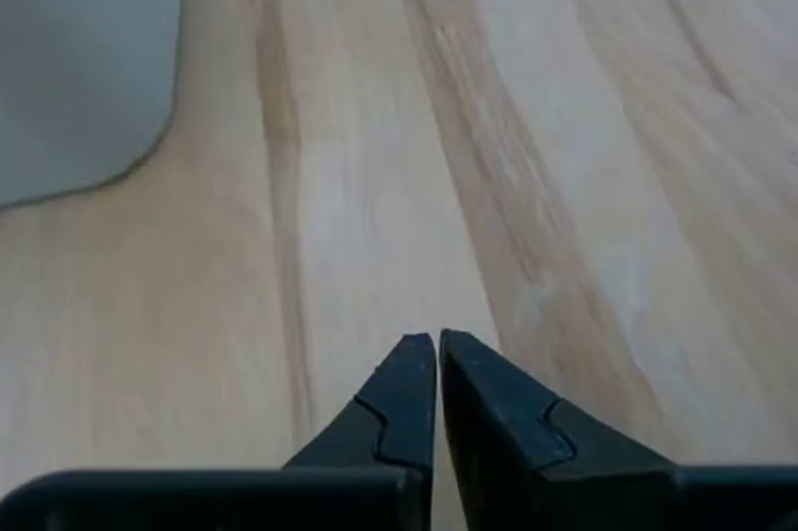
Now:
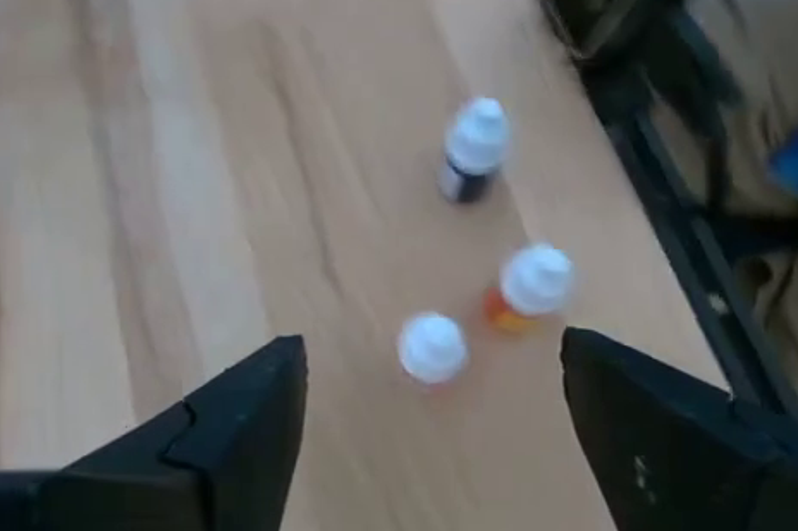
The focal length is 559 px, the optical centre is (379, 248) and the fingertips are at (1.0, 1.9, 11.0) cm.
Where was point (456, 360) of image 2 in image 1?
out of view
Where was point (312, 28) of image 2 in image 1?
out of view
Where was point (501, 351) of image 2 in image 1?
out of view
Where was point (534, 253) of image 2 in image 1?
out of view
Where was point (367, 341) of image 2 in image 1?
[792, 161]
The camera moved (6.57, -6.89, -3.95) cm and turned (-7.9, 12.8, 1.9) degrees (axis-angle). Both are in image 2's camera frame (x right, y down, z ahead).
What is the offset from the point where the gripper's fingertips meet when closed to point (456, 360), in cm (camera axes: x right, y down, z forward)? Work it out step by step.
Match in image 1: out of view, so can't triangulate
Depth by eye ≈ 13.8 cm
Right of the camera = (x − centre x) × depth / focal length = (456 − 379) × 13.8 / 559 = 1.9 cm
Down from the camera = (y − centre y) × depth / focal length = (360 − 248) × 13.8 / 559 = 2.8 cm
From the fingertips = (right, down, depth) − fingertips = (1.9, 2.8, 13.8) − (1.0, 1.9, 11.0) = (0.9, 0.9, 2.8) cm
Would the fingertips close on that exact spot? no
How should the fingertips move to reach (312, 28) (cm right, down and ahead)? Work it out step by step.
Match in image 1: out of view, so can't triangulate
Depth by eye ≈ 21.4 cm
Right of the camera = (x − centre x) × depth / focal length = (312 − 379) × 21.4 / 559 = -2.6 cm
Down from the camera = (y − centre y) × depth / focal length = (28 − 248) × 21.4 / 559 = -8.4 cm
From the fingertips = (right, down, depth) − fingertips = (-2.6, -8.4, 21.4) − (1.0, 1.9, 11.0) = (-3.6, -10.3, 10.4) cm
Would the fingertips close on that exact spot? no
